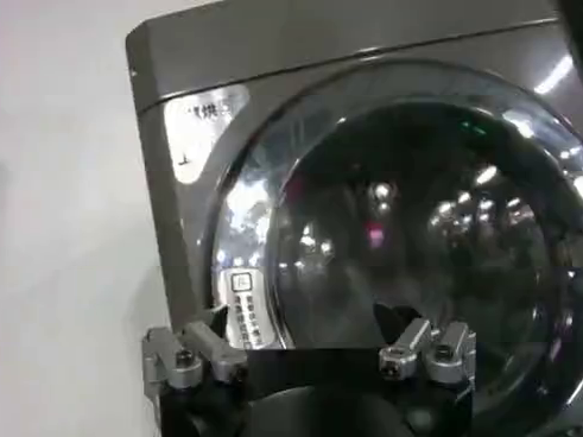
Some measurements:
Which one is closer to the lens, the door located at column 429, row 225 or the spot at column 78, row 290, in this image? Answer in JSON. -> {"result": "door located at column 429, row 225"}
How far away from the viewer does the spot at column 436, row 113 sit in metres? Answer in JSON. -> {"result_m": 0.543}
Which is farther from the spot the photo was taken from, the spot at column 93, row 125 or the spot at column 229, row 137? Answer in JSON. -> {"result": "spot at column 93, row 125"}
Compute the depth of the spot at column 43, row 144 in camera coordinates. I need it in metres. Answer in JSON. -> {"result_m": 1.285}
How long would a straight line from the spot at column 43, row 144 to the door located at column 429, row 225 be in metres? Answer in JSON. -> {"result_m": 1.274}
